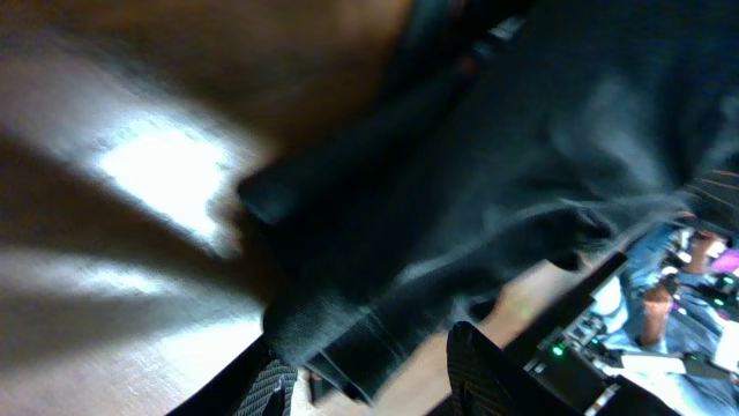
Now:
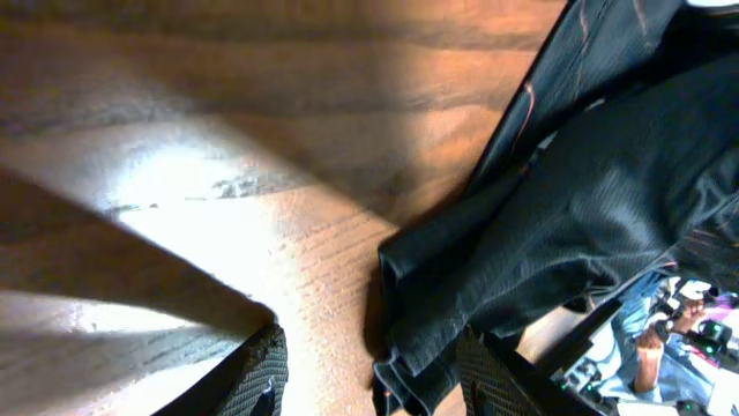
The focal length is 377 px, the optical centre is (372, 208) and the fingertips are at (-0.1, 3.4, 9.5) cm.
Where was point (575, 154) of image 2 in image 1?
[554, 49]
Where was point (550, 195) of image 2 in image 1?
[518, 111]
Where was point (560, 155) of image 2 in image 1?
[531, 50]
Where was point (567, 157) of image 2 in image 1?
[542, 54]
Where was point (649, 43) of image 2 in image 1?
out of view
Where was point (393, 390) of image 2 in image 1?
[322, 373]
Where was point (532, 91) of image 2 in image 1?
out of view
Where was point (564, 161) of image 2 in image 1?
[537, 59]
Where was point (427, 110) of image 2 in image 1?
out of view
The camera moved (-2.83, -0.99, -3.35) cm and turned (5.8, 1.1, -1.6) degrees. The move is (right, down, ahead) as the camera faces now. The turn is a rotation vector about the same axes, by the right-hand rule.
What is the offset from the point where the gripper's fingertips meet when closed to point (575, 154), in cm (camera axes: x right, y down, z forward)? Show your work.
In image 1: (554, 49)
Lens distortion: small
Corrected for the turn = (554, 49) rotated by (-5.8, -1.1, 1.6) degrees = (543, 98)
Shift in y = 98 - 154 = -56 px
Pixels from centre = 98 - 208 = -110 px
Depth = (focal length * move down - pixels from centre * move ahead) / shift = (377 * (-0.99) - (-110) * (-3.35)) / (-56) = (-373.23 - 368.5) / (-56) = -741.73 / (-56) = 13.2 cm
Right of the camera = (x - centre x) * depth / focal length = (575 - 372) * 13.2 / 377 = 7.1 cm
Down from the camera = (y - centre y) * depth / focal length = (154 - 208) * 13.2 / 377 = -1.9 cm
From the fingertips = (right, down, depth) - fingertips = (7.1, -1.9, 13.2) - (-0.1, 3.4, 9.5) = (7.2, -5.3, 3.7) cm
Between the fingers? no
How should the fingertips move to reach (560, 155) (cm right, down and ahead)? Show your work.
In image 1: (531, 50)
Lens distortion: small
Corrected for the turn = (531, 50) rotated by (-5.8, -1.1, 1.6) degrees = (521, 98)
Shift in y = 98 - 155 = -57 px
Pixels from centre = 98 - 208 = -110 px
Depth = (focal length * move down - pixels from centre * move ahead) / shift = (377 * (-0.99) - (-110) * (-3.35)) / (-57) = (-373.23 - 368.5) / (-57) = -741.73 / (-57) = 13.0 cm
Right of the camera = (x - centre x) * depth / focal length = (560 - 372) * 13.0 / 377 = 6.5 cm
Down from the camera = (y - centre y) * depth / focal length = (155 - 208) * 13.0 / 377 = -1.8 cm
From the fingertips = (right, down, depth) - fingertips = (6.5, -1.8, 13.0) - (-0.1, 3.4, 9.5) = (6.6, -5.2, 3.5) cm
Between the fingers? no
